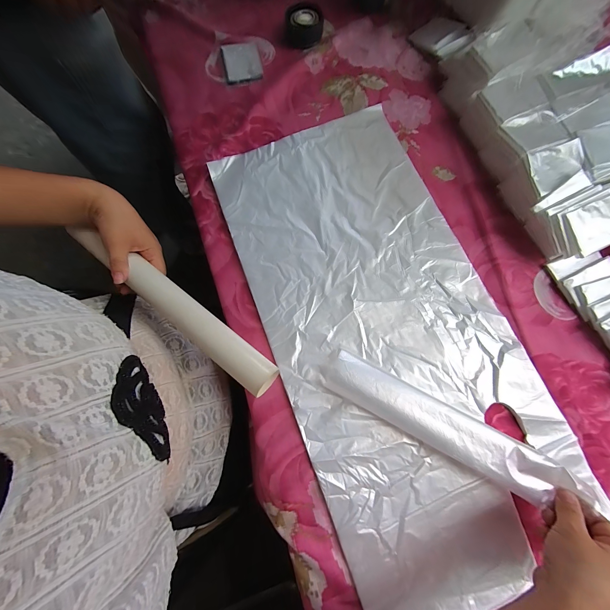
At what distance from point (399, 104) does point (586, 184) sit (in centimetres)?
29.7

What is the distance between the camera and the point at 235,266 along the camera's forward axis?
378 millimetres

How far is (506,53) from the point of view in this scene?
0.382 metres

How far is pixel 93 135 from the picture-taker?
472mm

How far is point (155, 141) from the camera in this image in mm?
584

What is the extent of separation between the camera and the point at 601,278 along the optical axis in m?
0.354

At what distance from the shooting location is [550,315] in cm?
35.5

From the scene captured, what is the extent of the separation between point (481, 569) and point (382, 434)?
0.164 meters

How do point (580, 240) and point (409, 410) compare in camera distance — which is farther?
point (580, 240)

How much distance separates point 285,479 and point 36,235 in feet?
1.894

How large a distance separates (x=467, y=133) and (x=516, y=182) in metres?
0.116

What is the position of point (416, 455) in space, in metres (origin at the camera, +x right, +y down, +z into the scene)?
(0.132, 0.179, 0.309)

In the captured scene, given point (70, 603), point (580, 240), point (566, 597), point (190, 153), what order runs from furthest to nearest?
point (190, 153)
point (580, 240)
point (566, 597)
point (70, 603)

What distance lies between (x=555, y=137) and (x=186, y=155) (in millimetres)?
547

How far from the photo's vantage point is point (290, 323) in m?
0.349

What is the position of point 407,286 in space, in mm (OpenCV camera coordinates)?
(142, -26, 363)

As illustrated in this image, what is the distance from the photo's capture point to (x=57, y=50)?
1.189 ft

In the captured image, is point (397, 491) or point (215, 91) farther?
point (215, 91)

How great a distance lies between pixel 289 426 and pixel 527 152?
48.5 centimetres

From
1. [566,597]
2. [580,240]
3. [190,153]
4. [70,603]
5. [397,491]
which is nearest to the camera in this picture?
[70,603]

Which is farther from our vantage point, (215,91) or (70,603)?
(215,91)

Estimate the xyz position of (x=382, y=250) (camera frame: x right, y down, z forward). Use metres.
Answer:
(0.112, -0.079, 0.376)

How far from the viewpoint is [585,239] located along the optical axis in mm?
339
